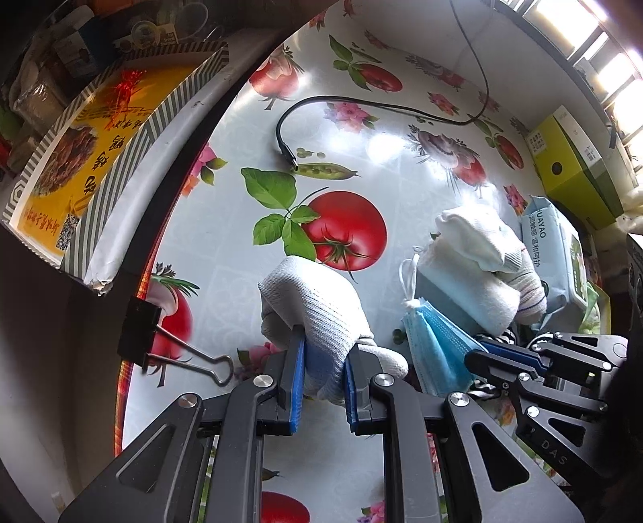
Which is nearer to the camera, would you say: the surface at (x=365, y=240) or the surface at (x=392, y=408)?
the surface at (x=392, y=408)

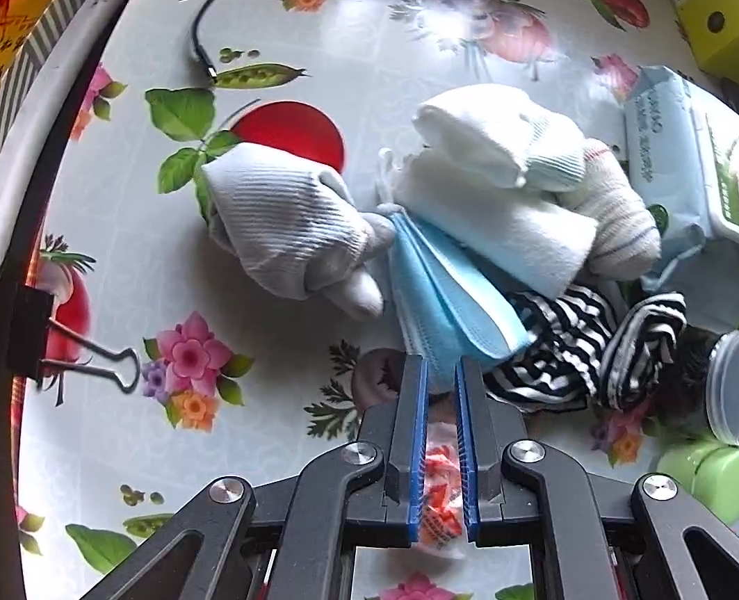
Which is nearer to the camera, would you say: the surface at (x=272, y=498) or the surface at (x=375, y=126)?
the surface at (x=272, y=498)

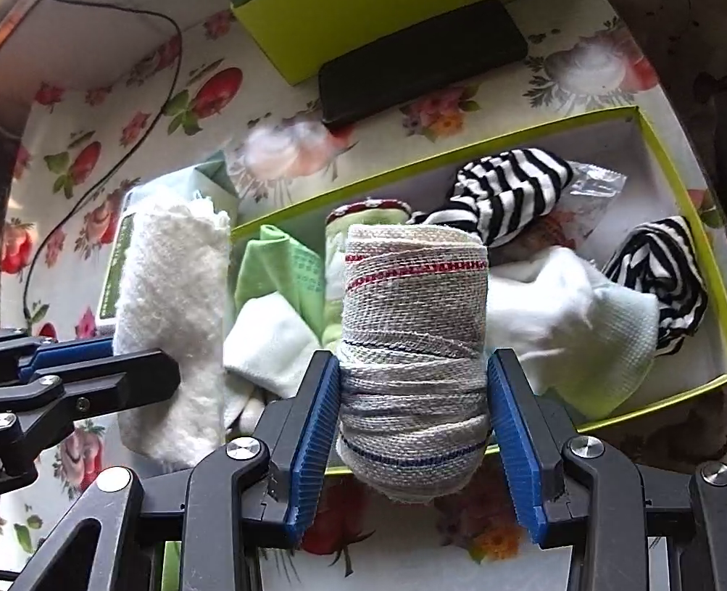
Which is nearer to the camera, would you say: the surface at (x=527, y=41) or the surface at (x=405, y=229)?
the surface at (x=405, y=229)

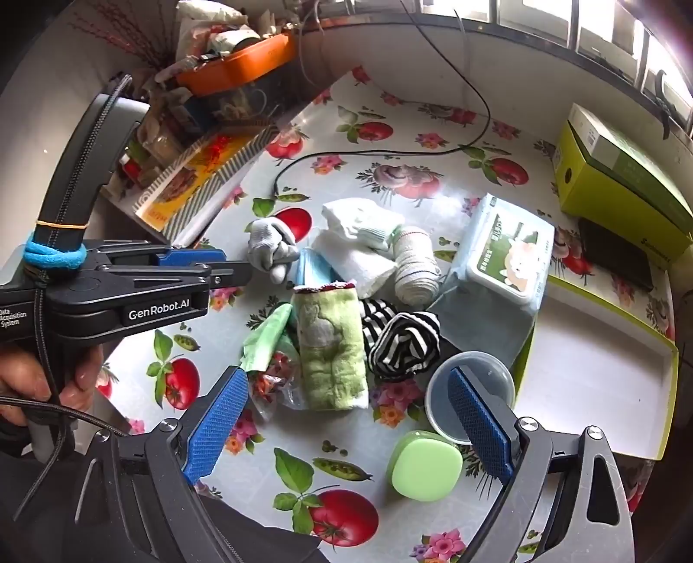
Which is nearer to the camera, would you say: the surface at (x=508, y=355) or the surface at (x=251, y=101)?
the surface at (x=508, y=355)

